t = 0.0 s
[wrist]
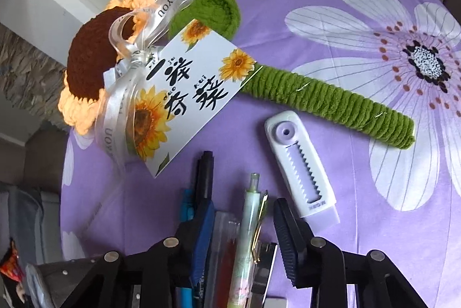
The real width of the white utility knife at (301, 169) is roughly 2.4 cm.
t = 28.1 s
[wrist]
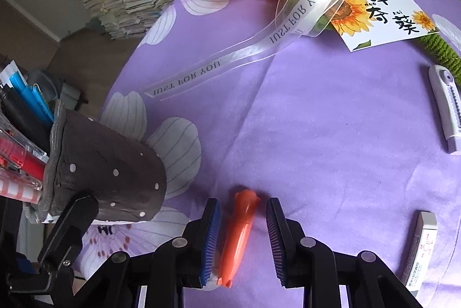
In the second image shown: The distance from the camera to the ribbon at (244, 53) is 16.4 cm.
